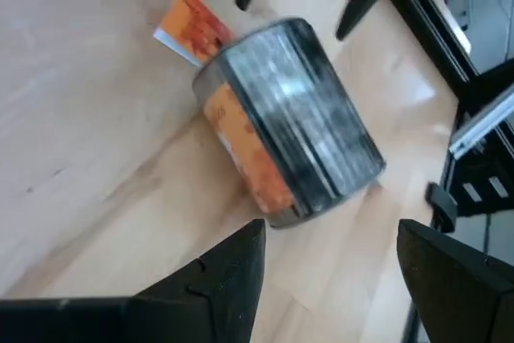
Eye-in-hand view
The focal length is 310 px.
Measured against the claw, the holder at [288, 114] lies left.
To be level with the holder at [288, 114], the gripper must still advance 5.0 cm.
